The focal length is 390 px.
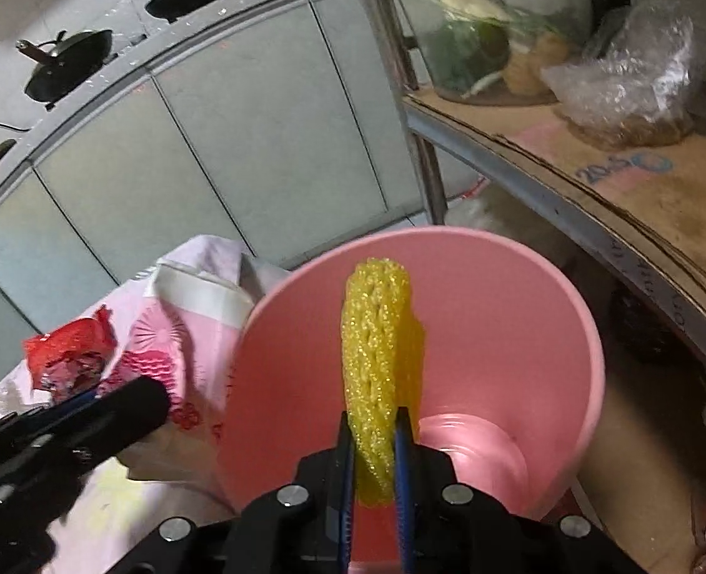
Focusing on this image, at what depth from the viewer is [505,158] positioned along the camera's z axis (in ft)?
0.915

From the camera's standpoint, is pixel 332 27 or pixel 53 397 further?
pixel 332 27

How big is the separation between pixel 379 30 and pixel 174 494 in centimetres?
50.9

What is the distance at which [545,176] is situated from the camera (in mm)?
240

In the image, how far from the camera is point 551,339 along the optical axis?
21.0 centimetres

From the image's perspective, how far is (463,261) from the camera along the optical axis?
0.258 meters

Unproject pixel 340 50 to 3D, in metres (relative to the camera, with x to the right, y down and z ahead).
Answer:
(-0.036, -0.566, 0.796)

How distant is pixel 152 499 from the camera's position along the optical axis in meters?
0.189

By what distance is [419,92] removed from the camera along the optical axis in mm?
430

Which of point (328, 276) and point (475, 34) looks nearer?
point (328, 276)

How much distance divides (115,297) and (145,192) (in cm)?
61.0

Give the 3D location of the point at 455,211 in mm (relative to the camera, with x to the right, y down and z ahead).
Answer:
(135, -101, 491)

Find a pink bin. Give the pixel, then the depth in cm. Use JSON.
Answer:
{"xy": [570, 310], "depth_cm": 18.3}

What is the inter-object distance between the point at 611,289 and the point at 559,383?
49.5 cm

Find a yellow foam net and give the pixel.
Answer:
(381, 347)

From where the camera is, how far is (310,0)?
702 millimetres

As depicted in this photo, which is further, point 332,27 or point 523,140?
point 332,27

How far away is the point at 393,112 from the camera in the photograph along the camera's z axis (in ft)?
3.031

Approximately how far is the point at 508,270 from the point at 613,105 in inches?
5.61
